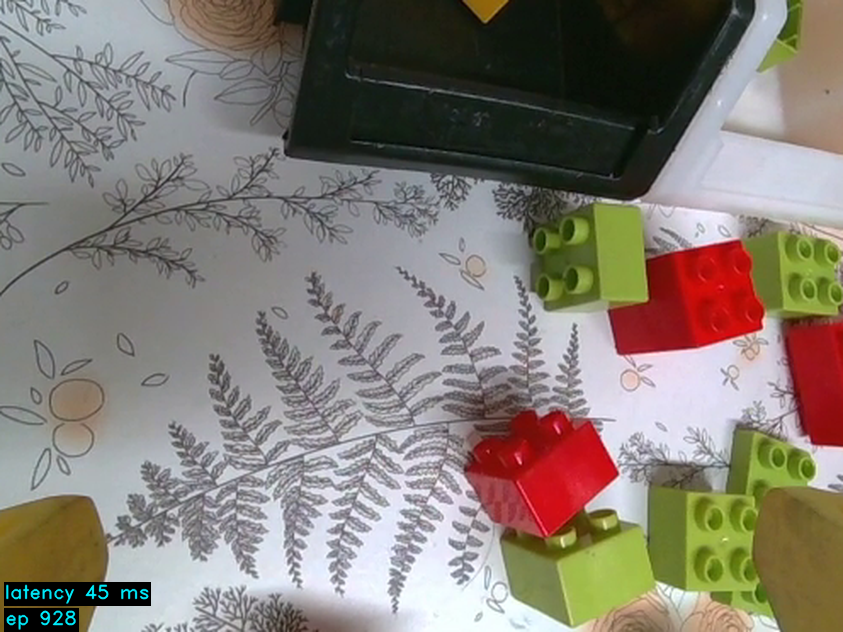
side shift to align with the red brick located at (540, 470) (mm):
32 right
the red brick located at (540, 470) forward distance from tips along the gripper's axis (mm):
75
